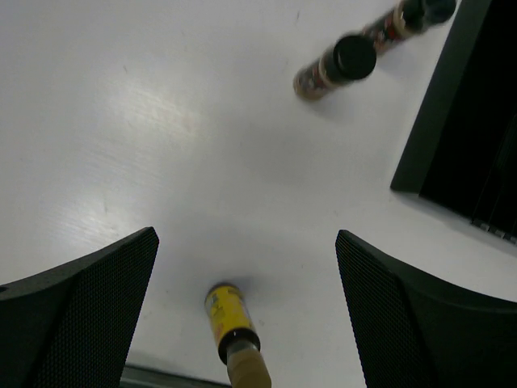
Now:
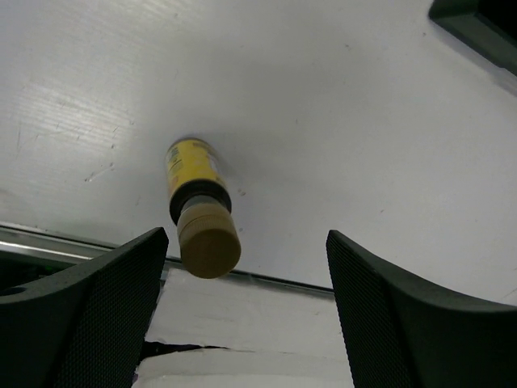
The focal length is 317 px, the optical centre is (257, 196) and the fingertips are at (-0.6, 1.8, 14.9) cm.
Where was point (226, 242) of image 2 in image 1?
[262, 380]
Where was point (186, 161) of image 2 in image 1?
[226, 309]
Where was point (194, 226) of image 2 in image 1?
[240, 370]
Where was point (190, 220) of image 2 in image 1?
[236, 364]
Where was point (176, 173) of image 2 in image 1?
[220, 320]
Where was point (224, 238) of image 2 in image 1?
[261, 377]
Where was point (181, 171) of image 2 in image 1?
[224, 319]
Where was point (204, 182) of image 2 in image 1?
[242, 329]
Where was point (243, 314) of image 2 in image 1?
out of view
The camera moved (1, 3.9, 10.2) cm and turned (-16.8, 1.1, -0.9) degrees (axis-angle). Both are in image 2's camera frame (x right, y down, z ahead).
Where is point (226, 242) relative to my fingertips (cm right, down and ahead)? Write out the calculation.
Match in image 1: (262, 380)
Lens distortion: small, but the parallax is too slight for a reliable depth
Estimated depth ≈ 14.2 cm
Right of the camera = (x − centre x) × depth ÷ focal length = (226 − 257) × 14.2 ÷ 317 = -1.4 cm
Down from the camera = (y − centre y) × depth ÷ focal length = (242 − 196) × 14.2 ÷ 317 = 2.1 cm
Offset = (right, down, depth) − fingertips = (-1.4, 2.1, 14.2) − (-0.6, 1.8, 14.9) = (-0.8, 0.3, -0.7) cm
Between the fingers? yes
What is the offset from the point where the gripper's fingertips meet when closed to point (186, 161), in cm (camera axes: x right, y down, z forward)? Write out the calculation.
Match in image 1: (226, 309)
Lens distortion: small
Corrected for the turn = (226, 309) rotated by (16.8, -1.1, 0.9) degrees = (221, 211)
Shift in y = 211 − 161 = 50 px
Pixels from centre = 211 − 196 = 15 px
Depth = (focal length × move down − pixels from centre × move ahead) ÷ shift = (317 × 3.9 − 15 × 10.2) ÷ 50 = (1236.3 − 153) ÷ 50 = 1083.3 ÷ 50 = 21.7 cm
Right of the camera = (x − centre x) × depth ÷ focal length = (186 − 257) × 21.7 ÷ 317 = -4.9 cm
Down from the camera = (y − centre y) × depth ÷ focal length = (161 − 196) × 21.7 ÷ 317 = -2.4 cm
Offset = (right, down, depth) − fingertips = (-4.9, -2.4, 21.7) − (-0.6, 1.8, 14.9) = (-4.3, -4.2, 6.8) cm
Between the fingers? no
